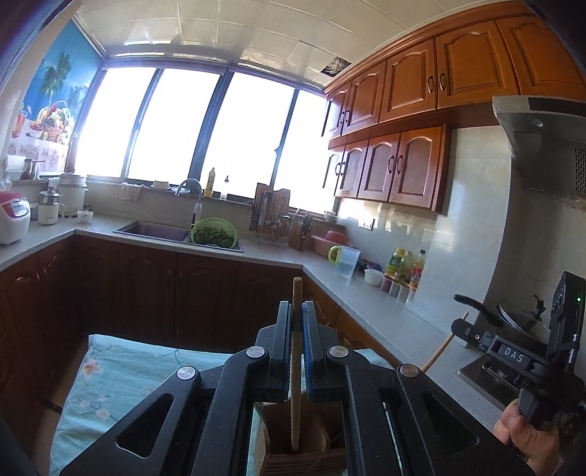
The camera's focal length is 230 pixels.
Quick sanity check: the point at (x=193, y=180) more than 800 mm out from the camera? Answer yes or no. Yes.
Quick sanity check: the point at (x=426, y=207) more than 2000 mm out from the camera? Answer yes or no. No.
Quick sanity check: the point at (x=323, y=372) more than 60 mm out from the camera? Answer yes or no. Yes.
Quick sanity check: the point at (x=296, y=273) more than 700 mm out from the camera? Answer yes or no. Yes.
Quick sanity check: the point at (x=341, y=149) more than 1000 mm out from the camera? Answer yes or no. Yes.
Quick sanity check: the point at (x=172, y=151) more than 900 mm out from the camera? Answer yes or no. Yes.
